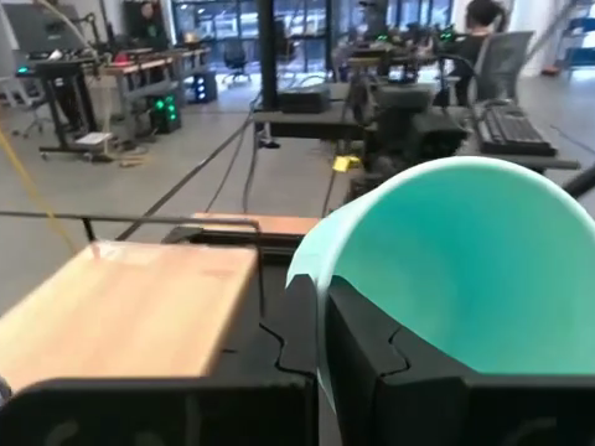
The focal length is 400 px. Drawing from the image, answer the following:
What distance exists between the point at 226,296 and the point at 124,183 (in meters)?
3.221

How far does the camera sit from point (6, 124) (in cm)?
473.1

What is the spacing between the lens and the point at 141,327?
32.3cm

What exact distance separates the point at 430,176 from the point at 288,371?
0.083 meters

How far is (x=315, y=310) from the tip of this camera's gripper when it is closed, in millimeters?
27

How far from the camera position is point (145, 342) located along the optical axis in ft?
1.008

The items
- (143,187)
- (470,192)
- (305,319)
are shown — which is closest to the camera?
(305,319)

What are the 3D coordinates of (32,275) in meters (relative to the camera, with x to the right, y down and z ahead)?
(-1.443, 0.287, 2.113)

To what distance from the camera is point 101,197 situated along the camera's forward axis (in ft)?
9.906

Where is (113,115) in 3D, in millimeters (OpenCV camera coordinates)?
(-2067, -1203, 4412)

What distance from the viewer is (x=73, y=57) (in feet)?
13.706

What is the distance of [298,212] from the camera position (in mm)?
2658

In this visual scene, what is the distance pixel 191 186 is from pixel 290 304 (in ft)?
10.584

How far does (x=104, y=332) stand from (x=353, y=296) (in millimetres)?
294

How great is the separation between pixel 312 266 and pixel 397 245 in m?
0.054

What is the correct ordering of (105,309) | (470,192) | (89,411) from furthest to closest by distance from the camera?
(105,309)
(470,192)
(89,411)

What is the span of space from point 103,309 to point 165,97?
15.450 ft

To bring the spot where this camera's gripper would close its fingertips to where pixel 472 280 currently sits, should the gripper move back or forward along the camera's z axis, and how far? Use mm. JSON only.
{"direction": "forward", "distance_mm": 37}

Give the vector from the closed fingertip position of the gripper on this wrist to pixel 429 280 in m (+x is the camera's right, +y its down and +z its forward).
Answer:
(0.044, 0.002, 0.045)

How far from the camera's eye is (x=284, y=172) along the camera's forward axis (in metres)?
3.362

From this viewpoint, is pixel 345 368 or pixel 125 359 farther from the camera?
pixel 125 359

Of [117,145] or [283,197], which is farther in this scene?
[117,145]

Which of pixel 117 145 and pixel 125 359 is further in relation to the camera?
pixel 117 145

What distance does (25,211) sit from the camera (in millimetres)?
2791

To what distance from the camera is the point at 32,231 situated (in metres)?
2.599

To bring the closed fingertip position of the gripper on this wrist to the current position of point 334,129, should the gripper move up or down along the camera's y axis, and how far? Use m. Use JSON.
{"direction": "up", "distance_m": 0.284}

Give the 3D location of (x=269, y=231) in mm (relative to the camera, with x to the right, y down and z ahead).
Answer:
(-56, 16, 792)
